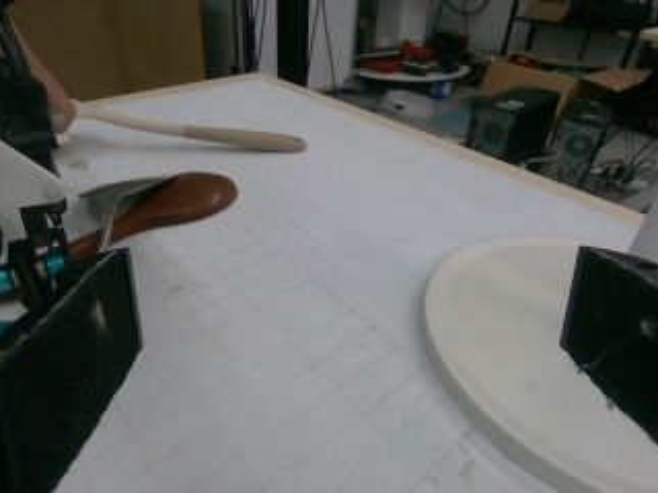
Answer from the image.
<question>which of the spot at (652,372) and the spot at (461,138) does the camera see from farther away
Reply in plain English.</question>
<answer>Looks like the spot at (461,138).</answer>
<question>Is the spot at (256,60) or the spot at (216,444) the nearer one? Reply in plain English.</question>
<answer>It's the spot at (216,444).</answer>
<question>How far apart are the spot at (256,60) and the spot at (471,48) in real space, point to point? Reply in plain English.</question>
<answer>Best guess: 2334 mm.</answer>
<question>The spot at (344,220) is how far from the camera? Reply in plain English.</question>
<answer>Depth: 373 mm.</answer>
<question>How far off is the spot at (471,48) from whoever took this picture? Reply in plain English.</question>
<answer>Estimated at 3198 mm.</answer>
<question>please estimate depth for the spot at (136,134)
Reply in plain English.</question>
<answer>507 mm.</answer>
